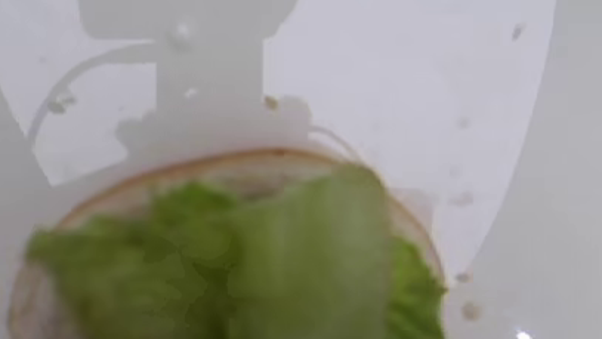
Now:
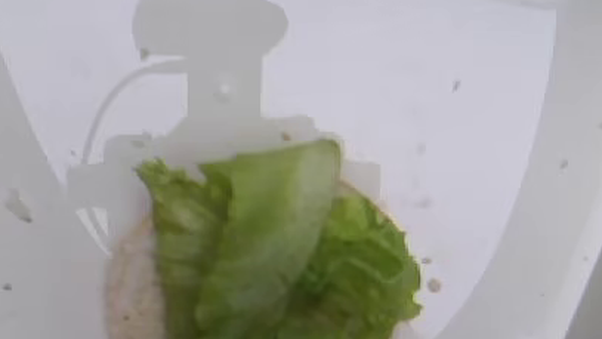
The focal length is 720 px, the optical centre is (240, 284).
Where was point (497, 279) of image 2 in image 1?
[557, 304]
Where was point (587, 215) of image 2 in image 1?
out of view
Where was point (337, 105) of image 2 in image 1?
[345, 57]
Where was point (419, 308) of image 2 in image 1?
out of view
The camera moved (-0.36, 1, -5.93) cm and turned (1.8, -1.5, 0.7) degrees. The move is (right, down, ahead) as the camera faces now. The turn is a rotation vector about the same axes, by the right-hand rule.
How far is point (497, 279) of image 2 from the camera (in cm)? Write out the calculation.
Same point in image 1: (557, 304)
Lens distortion: small
Corrected for the turn = (557, 304) rotated by (-1.8, 1.5, -0.7) degrees = (581, 323)
Disparity in x = 581 - 497 = 84 px
Pixels from centre = 581 - 240 = 341 px
Depth = (focal length * move right - pixels from centre * move ahead) / disparity = (720 * (-0.36) - 341 * (-5.93)) / 84 = (-259.2 - (-2022.13)) / 84 = 1762.93 / 84 = 21.0 cm
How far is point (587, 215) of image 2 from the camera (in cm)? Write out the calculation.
Same point in image 1: out of view, so can't triangulate
Estimated depth ~ 20.8 cm
